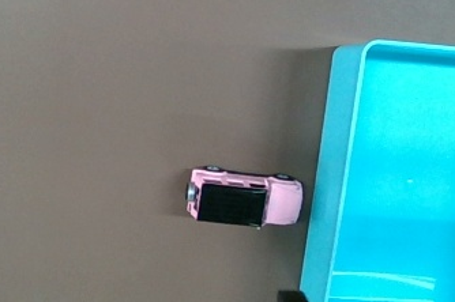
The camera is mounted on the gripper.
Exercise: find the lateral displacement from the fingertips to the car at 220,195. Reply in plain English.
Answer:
The lateral move that lines the hand up with the car at 220,195 is 3.0 in to the right.
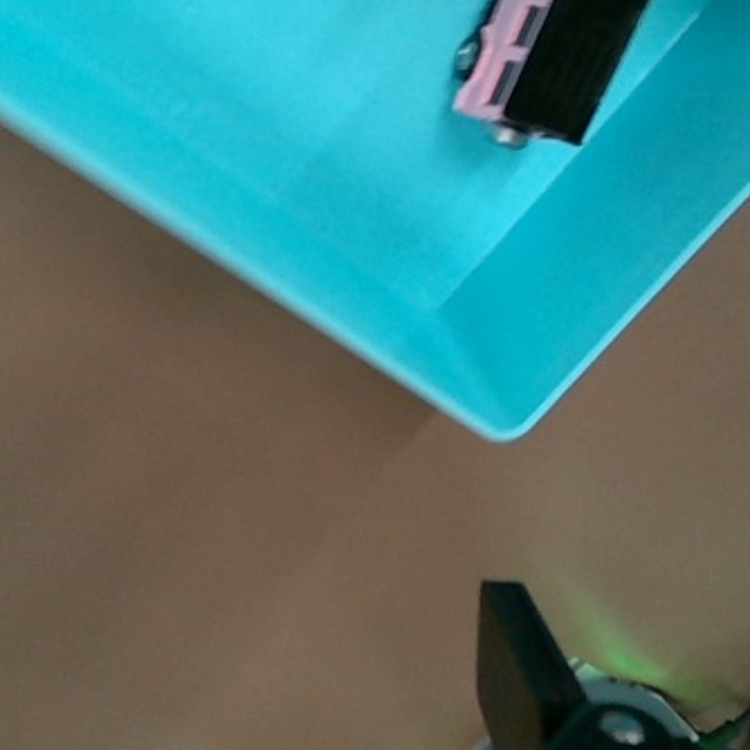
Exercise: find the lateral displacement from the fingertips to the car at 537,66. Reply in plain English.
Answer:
The lateral move that lines the hand up with the car at 537,66 is 4.5 in to the right.
